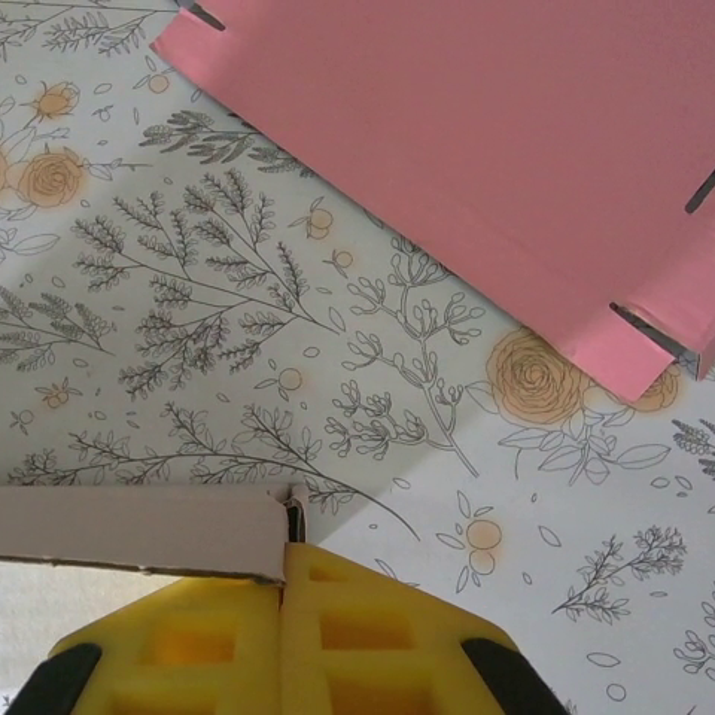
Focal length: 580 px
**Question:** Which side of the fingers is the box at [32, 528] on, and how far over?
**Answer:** 3.9 cm to the left

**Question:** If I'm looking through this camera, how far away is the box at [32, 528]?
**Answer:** 9.0 cm

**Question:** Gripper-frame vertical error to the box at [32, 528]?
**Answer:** 0.9 cm up

